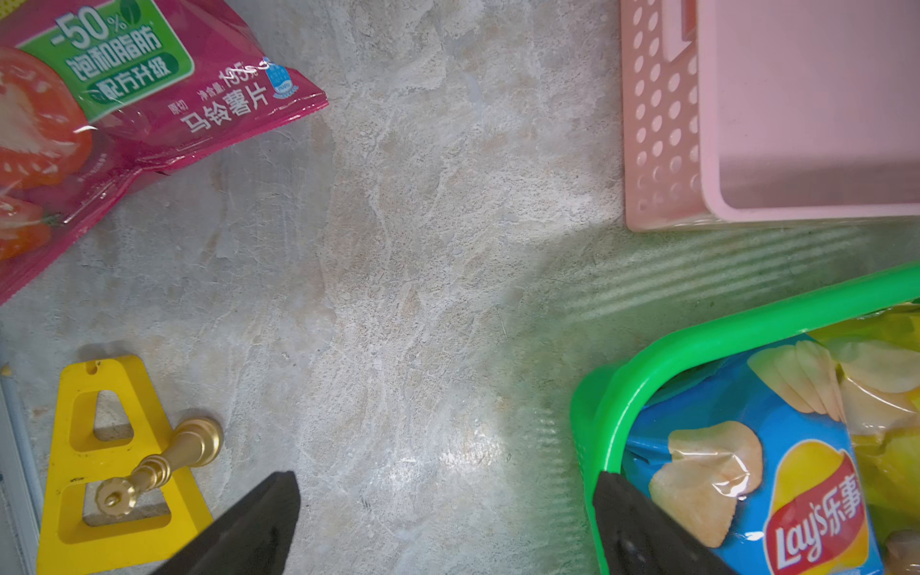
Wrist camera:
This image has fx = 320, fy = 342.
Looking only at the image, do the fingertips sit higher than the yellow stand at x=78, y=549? Yes.
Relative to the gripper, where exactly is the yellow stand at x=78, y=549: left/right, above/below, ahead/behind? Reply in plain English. To touch the yellow stand at x=78, y=549, the robot must shift its gripper 0.229 meters left, 0.131 meters down and 0.049 meters forward.
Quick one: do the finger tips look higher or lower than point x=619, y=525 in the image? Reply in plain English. In the image, the finger tips appear higher than point x=619, y=525.
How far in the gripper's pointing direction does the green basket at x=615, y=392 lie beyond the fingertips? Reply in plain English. Looking down the gripper's axis, the fingertips are behind the green basket at x=615, y=392 by 0.052 meters.
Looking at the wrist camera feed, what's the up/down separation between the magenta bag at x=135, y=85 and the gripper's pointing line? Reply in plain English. In tool coordinates, the vertical delta from the gripper's pointing axis to the magenta bag at x=135, y=85 is 0.104 meters up.
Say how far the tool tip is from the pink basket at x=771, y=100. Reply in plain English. Straight-line range from the fingertips to the pink basket at x=771, y=100: 0.349 meters.
